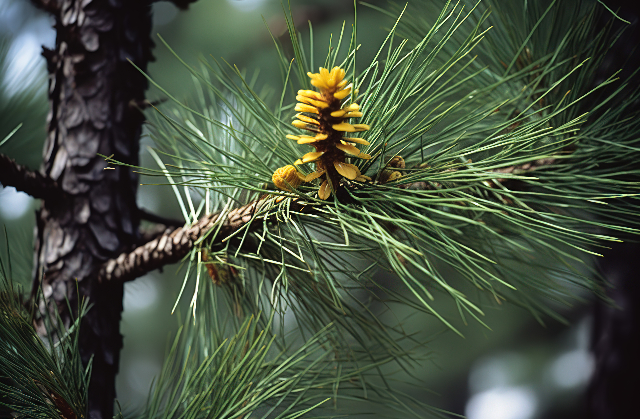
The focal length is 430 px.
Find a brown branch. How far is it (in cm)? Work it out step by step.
Location: (232, 222)
Edge pixels: (104, 263), (552, 161)
Size in pixels = √((552 - 104)² + (263 - 161)²) = 459 px
Real size ≈ 22.0 cm
Depth = focal length × real size / size in pixels = 430 × 22.0 / 459 = 20.6 cm
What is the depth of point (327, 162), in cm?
16.7
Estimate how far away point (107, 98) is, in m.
0.237
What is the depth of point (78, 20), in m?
0.235
